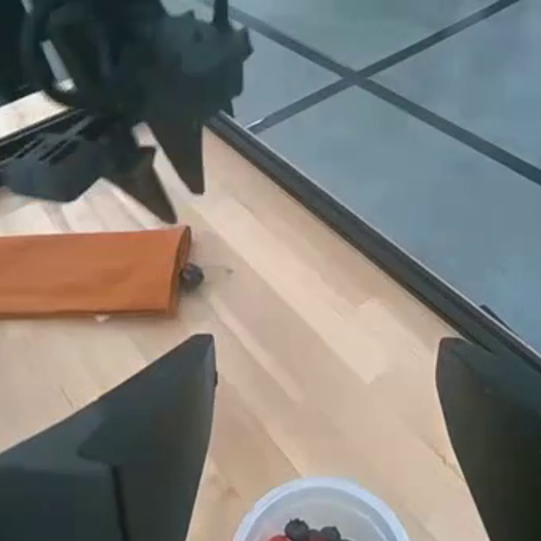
whats the distance gripper tips -> the dark berry at (296,530)
Report lengths in metres. Just the number.
0.254
